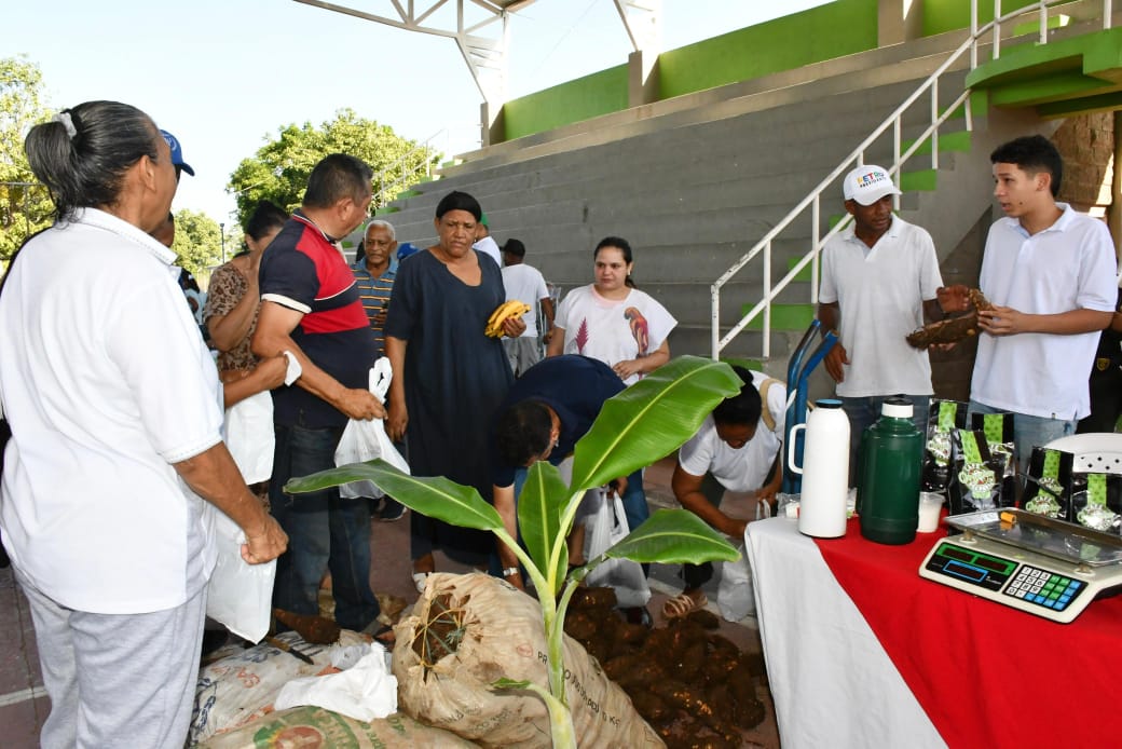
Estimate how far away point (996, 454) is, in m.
2.00
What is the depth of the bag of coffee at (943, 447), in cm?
203.7
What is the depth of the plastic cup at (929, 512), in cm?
194.0
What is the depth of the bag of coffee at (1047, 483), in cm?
183.3
